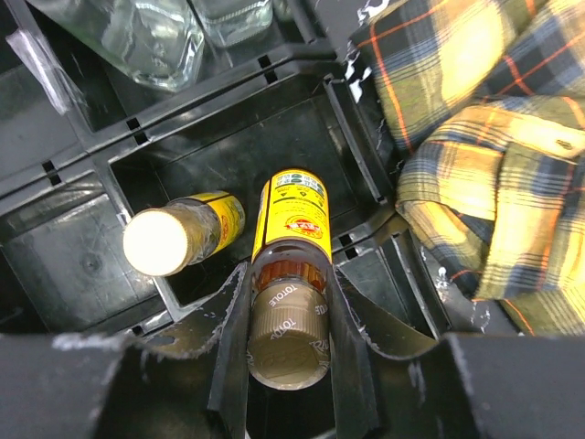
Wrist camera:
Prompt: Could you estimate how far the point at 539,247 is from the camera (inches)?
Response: The point at 539,247 sits about 10.6 in away.

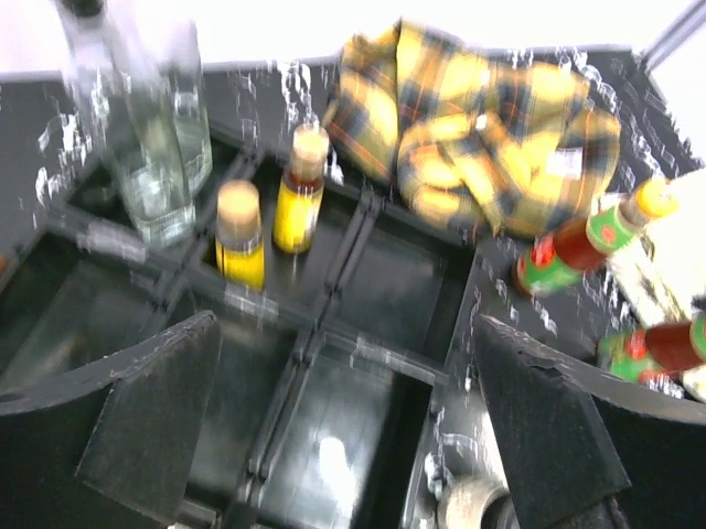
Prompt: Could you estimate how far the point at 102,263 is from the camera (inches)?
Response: The point at 102,263 sits about 15.4 in away.

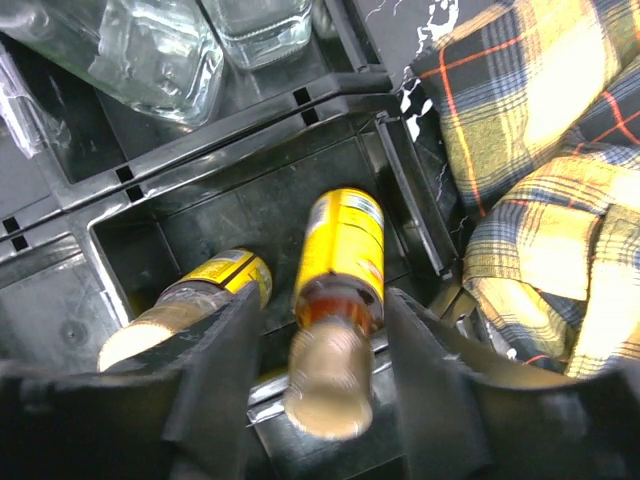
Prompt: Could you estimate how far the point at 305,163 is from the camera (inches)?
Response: The point at 305,163 sits about 10.1 in away.

